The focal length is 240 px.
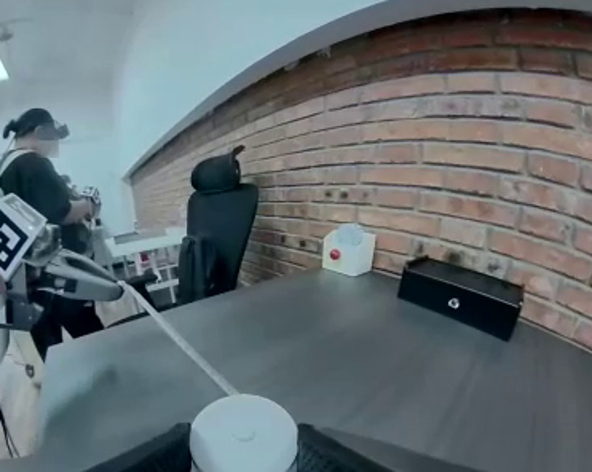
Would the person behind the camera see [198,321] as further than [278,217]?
No

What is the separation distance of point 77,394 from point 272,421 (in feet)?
0.992

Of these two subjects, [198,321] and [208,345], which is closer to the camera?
[208,345]

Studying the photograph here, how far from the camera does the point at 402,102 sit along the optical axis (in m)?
0.635

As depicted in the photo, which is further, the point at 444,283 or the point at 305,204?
the point at 305,204

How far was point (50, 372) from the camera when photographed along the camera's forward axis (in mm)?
204

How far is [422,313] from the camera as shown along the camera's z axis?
1.530 ft

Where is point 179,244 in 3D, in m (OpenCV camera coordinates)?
(-0.658, 0.028, 1.288)

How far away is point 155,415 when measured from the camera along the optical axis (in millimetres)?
182

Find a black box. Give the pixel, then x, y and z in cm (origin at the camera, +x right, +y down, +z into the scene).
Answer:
[461, 295], at (32.8, 9.8, 43.4)

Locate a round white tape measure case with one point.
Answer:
(243, 444)

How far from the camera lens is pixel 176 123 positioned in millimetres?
1331

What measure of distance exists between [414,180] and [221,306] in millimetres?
575

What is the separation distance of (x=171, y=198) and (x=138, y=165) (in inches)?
36.92

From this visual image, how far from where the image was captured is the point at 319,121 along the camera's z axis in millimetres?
827

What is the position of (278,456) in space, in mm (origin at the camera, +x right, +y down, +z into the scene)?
(-3, 91, 74)

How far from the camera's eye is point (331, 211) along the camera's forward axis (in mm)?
836

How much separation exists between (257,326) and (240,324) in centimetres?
3.2

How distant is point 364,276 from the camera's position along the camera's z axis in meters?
0.678

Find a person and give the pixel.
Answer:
(39, 195)
